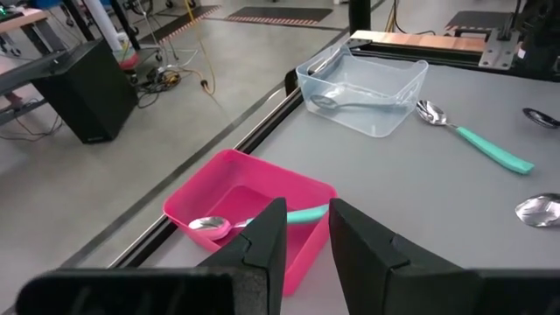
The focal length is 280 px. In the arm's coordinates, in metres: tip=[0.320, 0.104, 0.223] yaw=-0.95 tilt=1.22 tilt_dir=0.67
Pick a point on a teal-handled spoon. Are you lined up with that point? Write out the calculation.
Teal-handled spoon: pixel (303, 212)
Where the gripper would land if lowered vertically: below the picture
Error right in the picture ≈ -0.012 m
Error up in the picture ≈ 0.145 m
Picture right, in the arm's axes = (cos(yaw), sin(yaw)) = (cos(-0.95), sin(-0.95)) = (0.582, -0.813)
Picture up, in the arm's axes = (-sin(yaw), cos(yaw)) = (0.813, 0.582)
Move = error right · picture right + error up · picture up = -0.012 · (0.582, -0.813) + 0.145 · (0.813, 0.582) = (0.111, 0.094) m
Target = tip + move = (0.320, 0.104) + (0.111, 0.094) = (0.431, 0.198) m
Length of the move = √(0.111² + 0.094²) = 0.145 m
Lined up (within 0.02 m)? 0.145 ≥ 0.02, so no
